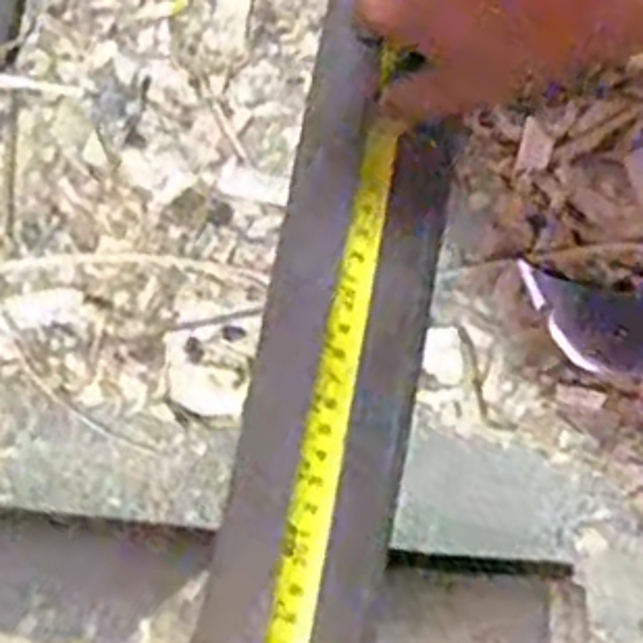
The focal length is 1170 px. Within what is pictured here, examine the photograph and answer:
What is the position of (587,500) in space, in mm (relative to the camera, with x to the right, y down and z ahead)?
(126, 83, 570)

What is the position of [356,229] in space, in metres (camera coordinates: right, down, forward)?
(0.014, -0.038, 0.479)

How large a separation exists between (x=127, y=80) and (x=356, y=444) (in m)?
0.229

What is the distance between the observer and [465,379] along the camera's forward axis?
22.54 inches

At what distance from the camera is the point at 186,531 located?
558 millimetres

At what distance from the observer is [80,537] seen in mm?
547

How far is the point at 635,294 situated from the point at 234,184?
8.27 inches

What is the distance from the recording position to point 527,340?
0.581 metres

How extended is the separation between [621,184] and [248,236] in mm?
193

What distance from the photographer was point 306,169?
1.608 ft

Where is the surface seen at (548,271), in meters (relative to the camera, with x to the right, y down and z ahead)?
(0.114, -0.026, 0.590)

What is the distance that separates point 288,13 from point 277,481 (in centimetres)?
27.0

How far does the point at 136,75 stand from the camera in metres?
0.605

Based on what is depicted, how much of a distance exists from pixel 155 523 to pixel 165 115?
0.671ft

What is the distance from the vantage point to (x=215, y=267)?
1.930 feet

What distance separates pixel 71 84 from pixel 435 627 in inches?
12.72

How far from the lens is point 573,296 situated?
58.7 cm

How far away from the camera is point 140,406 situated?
1.882 feet
